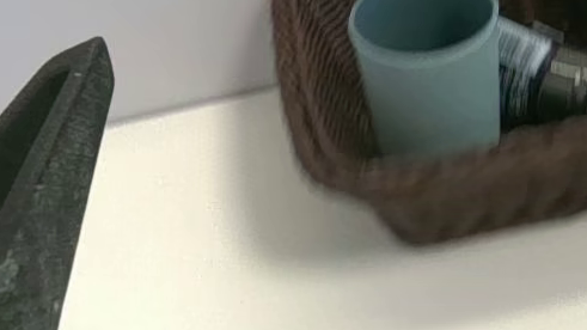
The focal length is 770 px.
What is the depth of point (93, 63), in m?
0.114
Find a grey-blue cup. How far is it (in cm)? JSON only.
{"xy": [423, 16], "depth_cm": 41.1}
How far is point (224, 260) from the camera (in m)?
0.442
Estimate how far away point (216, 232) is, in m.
0.459
